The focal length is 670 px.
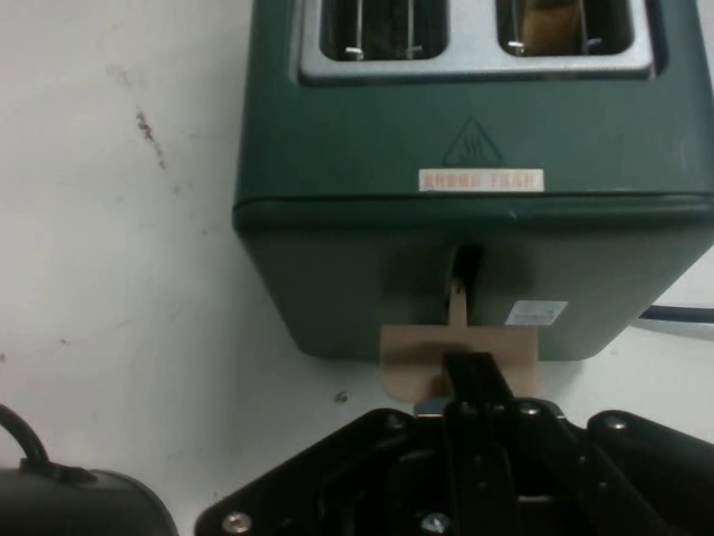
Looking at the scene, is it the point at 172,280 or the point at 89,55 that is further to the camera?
the point at 89,55

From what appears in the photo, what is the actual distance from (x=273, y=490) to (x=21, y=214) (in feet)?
0.98

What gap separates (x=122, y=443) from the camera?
0.31 meters

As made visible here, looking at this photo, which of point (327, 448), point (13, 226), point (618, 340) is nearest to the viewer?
point (327, 448)

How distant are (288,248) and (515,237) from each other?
0.185ft

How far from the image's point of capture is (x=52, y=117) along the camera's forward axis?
37.5cm

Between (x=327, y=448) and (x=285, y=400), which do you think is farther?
(x=285, y=400)

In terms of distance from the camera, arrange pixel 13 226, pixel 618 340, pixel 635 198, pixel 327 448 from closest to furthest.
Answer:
1. pixel 327 448
2. pixel 635 198
3. pixel 618 340
4. pixel 13 226

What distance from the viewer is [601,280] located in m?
0.19

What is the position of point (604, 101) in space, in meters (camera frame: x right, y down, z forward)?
(0.061, -0.041, 0.168)

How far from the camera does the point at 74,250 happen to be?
0.35 meters

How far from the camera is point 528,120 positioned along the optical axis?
167mm

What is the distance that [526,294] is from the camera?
203mm

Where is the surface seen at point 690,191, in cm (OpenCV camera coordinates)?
(7.8, -1.8, 16.0)

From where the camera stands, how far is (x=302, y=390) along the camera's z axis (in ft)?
1.03

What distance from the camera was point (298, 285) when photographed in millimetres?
199

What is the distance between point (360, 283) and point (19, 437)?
0.522ft

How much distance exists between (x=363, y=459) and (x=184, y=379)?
21.3 centimetres

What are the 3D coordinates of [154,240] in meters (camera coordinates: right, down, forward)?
(-0.104, -0.014, 0.345)

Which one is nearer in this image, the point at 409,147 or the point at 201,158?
the point at 409,147

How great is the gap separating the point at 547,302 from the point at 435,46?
8.5cm

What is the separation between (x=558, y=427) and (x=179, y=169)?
0.915 feet

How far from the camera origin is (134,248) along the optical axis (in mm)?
344
